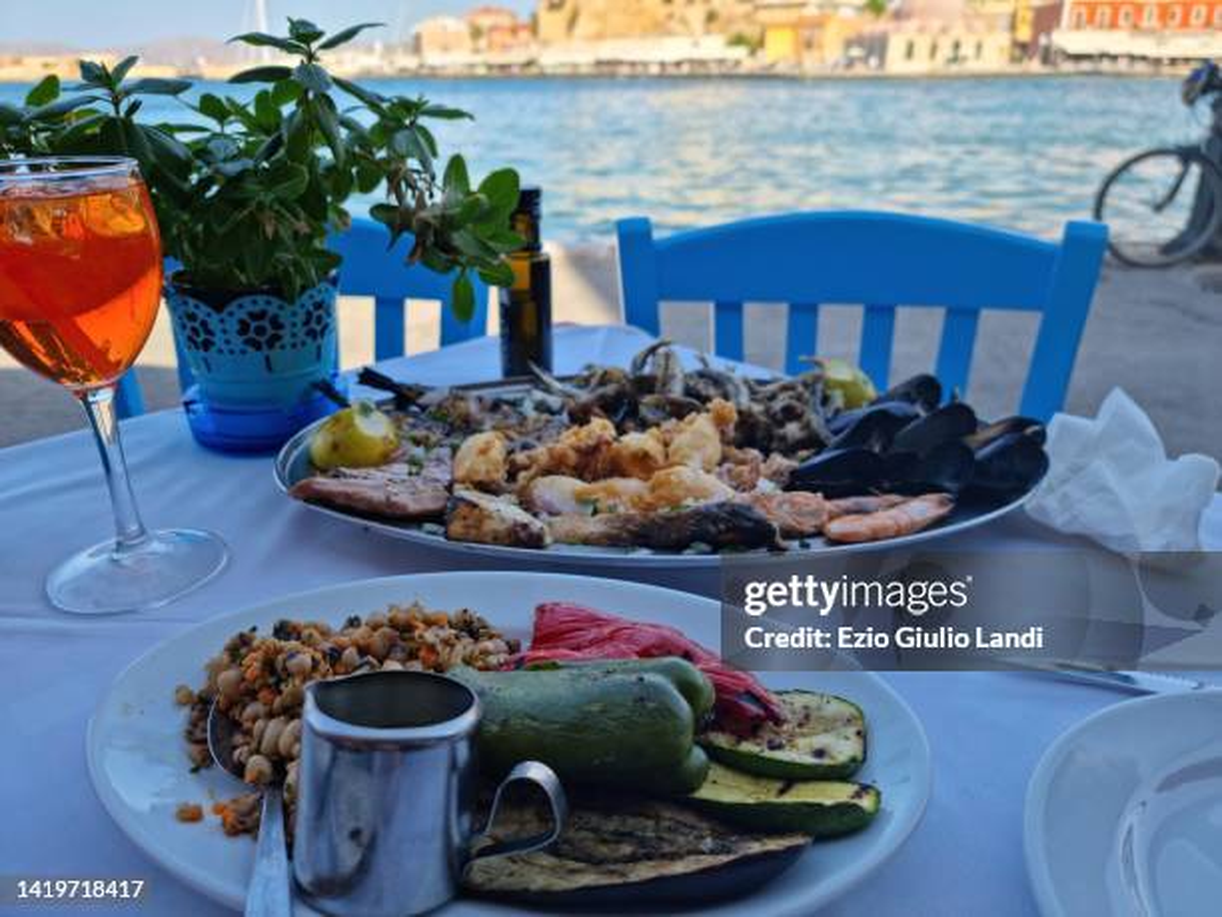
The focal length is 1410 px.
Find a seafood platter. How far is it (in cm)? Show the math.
Position in the image: (665, 462)
Endpoints: (276, 468), (1043, 462)
Size in the image = sqrt((1043 - 276)**2 + (468 - 462)**2) = 767 px
True size ~ 41.3 cm
Depth = focal length * true size / size in the image = 1410 * 41.3 / 767 = 75.9 cm
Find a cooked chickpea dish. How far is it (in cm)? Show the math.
Position in the image: (306, 660)
Endpoints: (190, 748), (470, 612)
Size in the image = sqrt((470 - 190)**2 + (748 - 612)**2) = 311 px
True size ~ 12.2 cm
Depth = focal length * true size / size in the image = 1410 * 12.2 / 311 = 55.3 cm
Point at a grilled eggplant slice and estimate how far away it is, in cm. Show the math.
Position in the image: (633, 858)
Endpoints: (470, 870), (809, 842)
Size in the image = sqrt((809 - 470)**2 + (870 - 842)**2) = 340 px
True size ~ 10.9 cm
Depth = focal length * true size / size in the image = 1410 * 10.9 / 340 = 45.2 cm
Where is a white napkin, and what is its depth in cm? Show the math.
Position in the image: (1123, 482)
Endpoints: (1049, 452), (1201, 514)
Size in the image = sqrt((1201 - 1049)**2 + (514 - 452)**2) = 164 px
True size ~ 8.3 cm
Depth = focal length * true size / size in the image = 1410 * 8.3 / 164 = 71.4 cm
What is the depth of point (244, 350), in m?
0.809
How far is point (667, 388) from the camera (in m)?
0.905
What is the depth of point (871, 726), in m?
0.525
